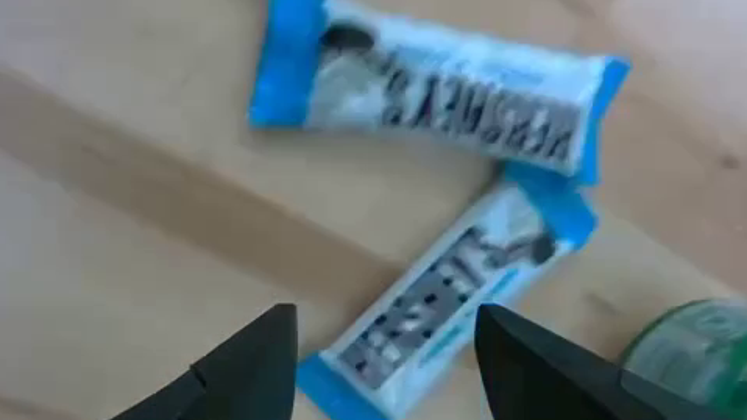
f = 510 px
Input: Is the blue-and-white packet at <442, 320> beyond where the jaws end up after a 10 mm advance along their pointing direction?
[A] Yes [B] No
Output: [A]
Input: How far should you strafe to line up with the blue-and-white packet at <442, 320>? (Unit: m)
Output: right: 0.013 m
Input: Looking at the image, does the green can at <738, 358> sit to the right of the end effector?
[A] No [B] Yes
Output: [B]
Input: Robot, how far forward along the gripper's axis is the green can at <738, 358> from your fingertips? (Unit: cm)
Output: 1.4 cm
